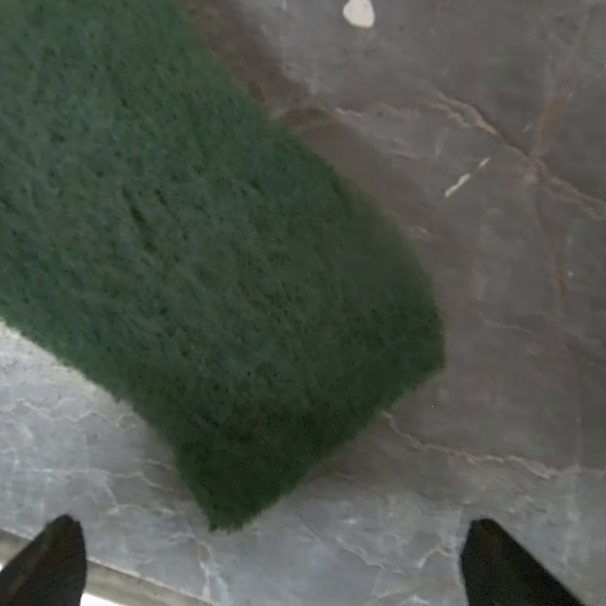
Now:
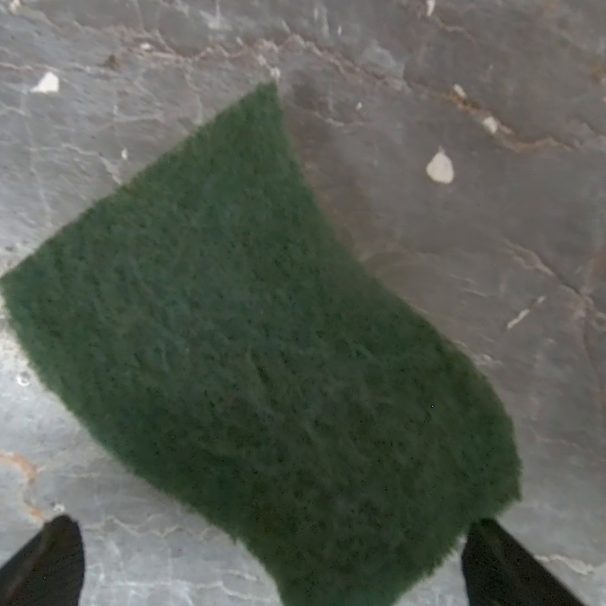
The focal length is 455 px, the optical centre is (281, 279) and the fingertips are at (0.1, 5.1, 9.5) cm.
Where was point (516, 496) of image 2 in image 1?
[441, 365]
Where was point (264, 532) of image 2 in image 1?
[149, 392]
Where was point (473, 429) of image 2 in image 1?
[383, 285]
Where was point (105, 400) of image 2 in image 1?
out of view
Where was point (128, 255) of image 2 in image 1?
out of view
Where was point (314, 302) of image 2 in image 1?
[189, 132]
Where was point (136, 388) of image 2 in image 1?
[0, 230]
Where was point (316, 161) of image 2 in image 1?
[216, 6]
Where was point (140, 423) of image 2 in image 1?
[6, 267]
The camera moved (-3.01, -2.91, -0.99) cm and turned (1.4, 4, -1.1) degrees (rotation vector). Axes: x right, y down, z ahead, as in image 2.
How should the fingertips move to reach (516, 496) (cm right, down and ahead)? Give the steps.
Same point in image 1: (441, 365)
Lens distortion: small
Corrected for the turn = (441, 365) rotated by (-1.4, -4, 1.1) degrees = (405, 377)
Shift in y = 377 - 496 = -119 px
Pixels from centre = 377 - 279 = 98 px
Depth = (focal length * move down - pixels from centre * move ahead) / shift = (455 * (-2.91) - 98 * (-0.99)) / (-119) = (-1324.05 - (-97.02)) / (-119) = -1227.03 / (-119) = 10.3 cm
Right of the camera ≈ 5.3 cm
Down from the camera ≈ 4.6 cm
Offset = (right, down, depth) - fingertips = (5.3, 4.6, 10.3) - (0.1, 5.1, 9.5) = (5.2, -0.5, 0.8) cm
Between the fingers? no
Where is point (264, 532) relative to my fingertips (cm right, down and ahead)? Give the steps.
Same point in image 1: (149, 392)
Lens distortion: small
Corrected for the turn = (149, 392) rotated by (-1.4, -4, 1.1) degrees = (110, 404)
Shift in x = 110 - 264 = -154 px
Pixels from centre = 110 - 281 = -171 px
Depth = (focal length * move right - pixels from centre * move ahead) / shift = (455 * (-3.01) - (-171) * (-0.99)) / (-154) = (-1369.55 - 169.29) / (-154) = -1538.84 / (-154) = 10.0 cm
Right of the camera ≈ -0.4 cm
Down from the camera ≈ 5.2 cm
Offset = (right, down, depth) - fingertips = (-0.4, 5.2, 10.0) - (0.1, 5.1, 9.5) = (-0.5, 0.1, 0.5) cm
Between the fingers? yes
